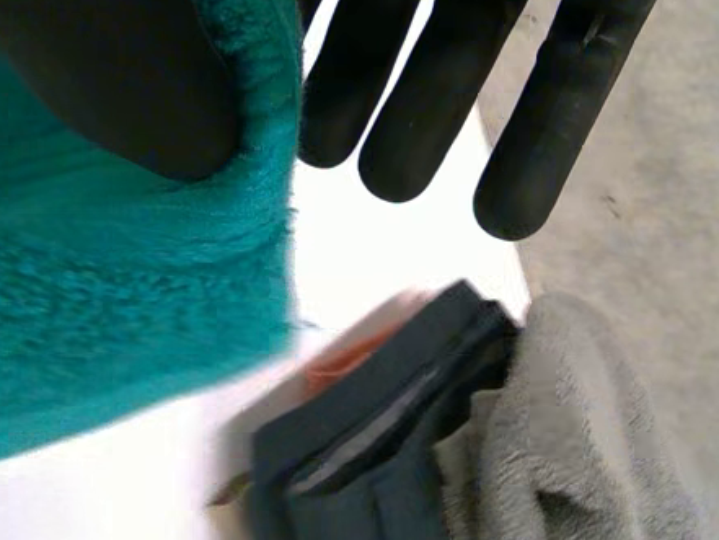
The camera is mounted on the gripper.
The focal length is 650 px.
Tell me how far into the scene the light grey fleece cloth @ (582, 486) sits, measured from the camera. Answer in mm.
About 263 millimeters
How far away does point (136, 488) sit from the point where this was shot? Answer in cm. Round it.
About 31 centimeters
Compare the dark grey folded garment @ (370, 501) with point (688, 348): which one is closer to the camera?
The dark grey folded garment @ (370, 501)
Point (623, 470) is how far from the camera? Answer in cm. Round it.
About 29 centimeters
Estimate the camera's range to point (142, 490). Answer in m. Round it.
About 0.31 meters
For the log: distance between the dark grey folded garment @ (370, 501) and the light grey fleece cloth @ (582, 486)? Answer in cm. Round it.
About 9 centimeters
